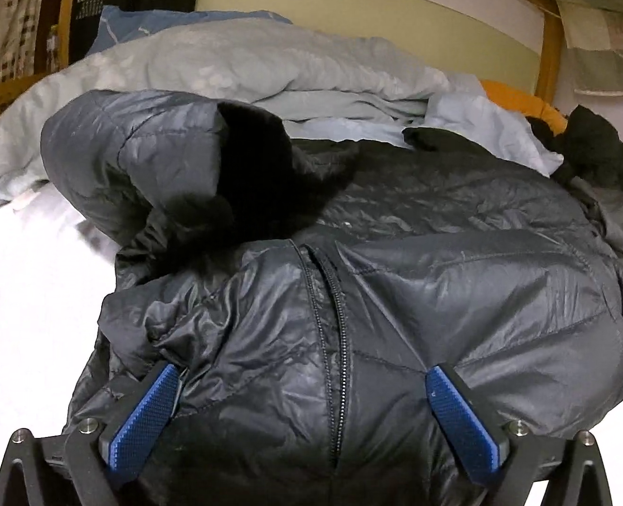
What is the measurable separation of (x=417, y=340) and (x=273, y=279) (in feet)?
0.262

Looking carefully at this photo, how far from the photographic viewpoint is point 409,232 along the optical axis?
0.226 metres

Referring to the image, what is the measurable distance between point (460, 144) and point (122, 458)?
523mm

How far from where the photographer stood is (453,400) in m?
0.078

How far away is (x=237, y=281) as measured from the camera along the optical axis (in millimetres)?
124

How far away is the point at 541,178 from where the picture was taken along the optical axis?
290 mm

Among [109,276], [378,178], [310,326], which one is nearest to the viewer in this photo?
[310,326]

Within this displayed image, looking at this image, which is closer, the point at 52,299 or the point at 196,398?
the point at 196,398

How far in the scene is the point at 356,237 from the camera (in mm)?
209

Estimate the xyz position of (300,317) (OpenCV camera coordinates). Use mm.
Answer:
(-5, 27, 121)

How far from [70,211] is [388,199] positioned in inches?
13.02

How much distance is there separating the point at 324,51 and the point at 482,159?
1.521ft

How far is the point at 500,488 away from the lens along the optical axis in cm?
3.6

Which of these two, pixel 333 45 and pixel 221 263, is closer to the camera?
pixel 221 263

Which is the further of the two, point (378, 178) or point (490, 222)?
point (378, 178)

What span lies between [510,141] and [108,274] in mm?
771

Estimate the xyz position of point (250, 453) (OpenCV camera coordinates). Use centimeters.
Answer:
(-2.3, 7.5, 8.8)

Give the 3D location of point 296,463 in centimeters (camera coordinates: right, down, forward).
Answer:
(-0.5, 7.9, 8.9)

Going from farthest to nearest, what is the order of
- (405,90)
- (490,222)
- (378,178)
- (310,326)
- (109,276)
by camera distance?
1. (405,90)
2. (378,178)
3. (490,222)
4. (109,276)
5. (310,326)

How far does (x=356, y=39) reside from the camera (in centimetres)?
70.6

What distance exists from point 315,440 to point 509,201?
1.043 ft

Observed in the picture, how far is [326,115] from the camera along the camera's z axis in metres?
0.533

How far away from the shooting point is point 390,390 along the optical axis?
4.53 inches
